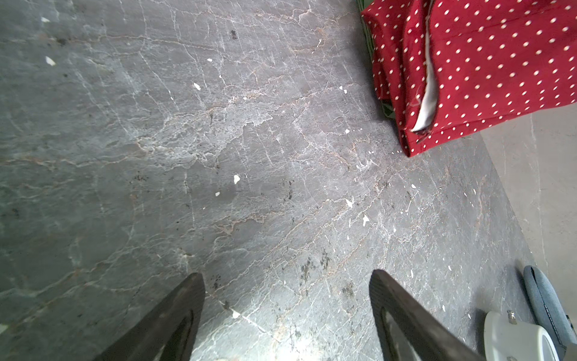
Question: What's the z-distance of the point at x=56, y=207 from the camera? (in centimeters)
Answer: The depth is 9.6 centimeters.

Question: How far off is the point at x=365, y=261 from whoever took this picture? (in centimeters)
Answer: It's 18.6 centimeters away.

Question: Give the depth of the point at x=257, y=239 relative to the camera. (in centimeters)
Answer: 14.1 centimeters from the camera.

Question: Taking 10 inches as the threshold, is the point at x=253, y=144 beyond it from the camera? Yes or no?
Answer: No.

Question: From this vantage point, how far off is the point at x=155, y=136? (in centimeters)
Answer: 12.6 centimeters from the camera.

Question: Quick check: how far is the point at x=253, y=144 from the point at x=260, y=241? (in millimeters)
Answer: Around 69 millimeters.

